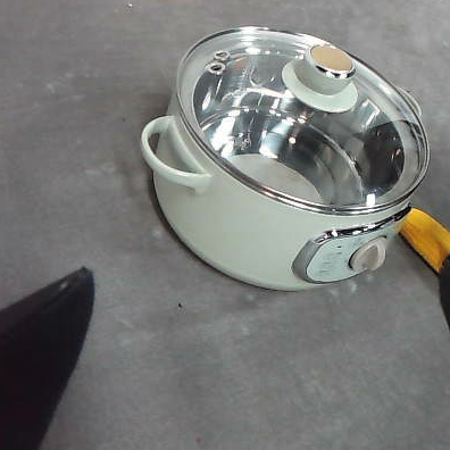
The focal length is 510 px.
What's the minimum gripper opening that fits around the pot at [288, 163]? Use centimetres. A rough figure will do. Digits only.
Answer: 22
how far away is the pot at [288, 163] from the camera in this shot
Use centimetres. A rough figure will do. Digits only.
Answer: 59
